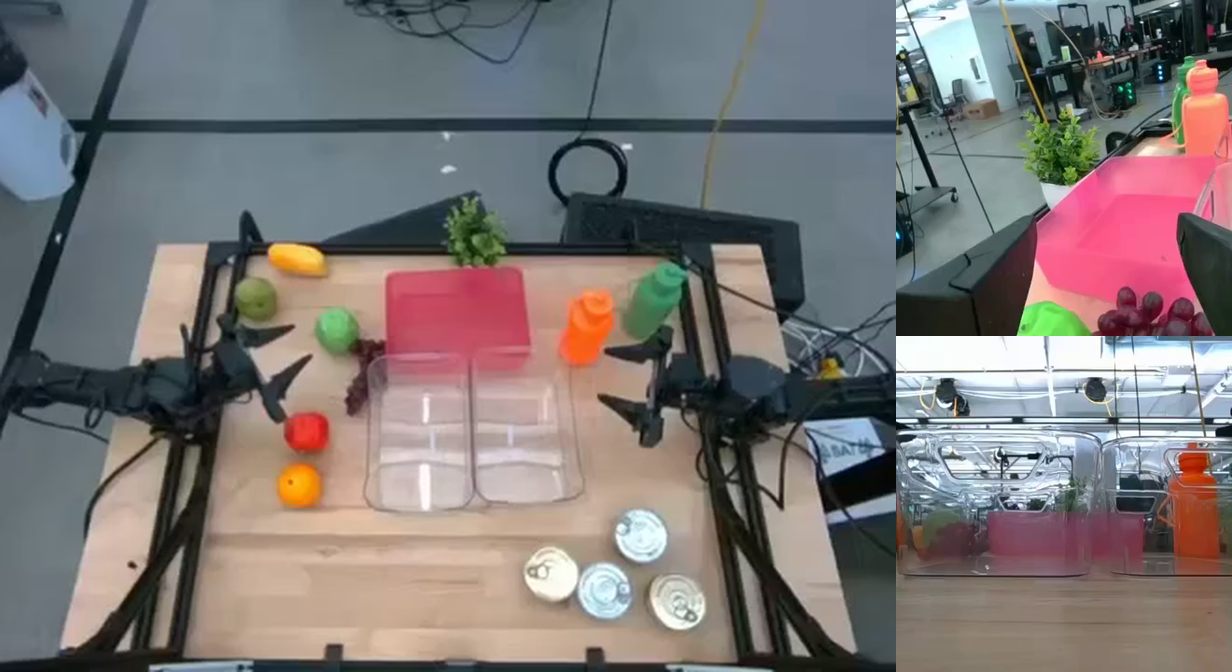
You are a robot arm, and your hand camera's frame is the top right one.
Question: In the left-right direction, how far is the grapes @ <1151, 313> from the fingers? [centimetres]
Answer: Right: 5.0 centimetres

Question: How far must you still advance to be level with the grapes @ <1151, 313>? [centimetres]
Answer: 9.6 centimetres

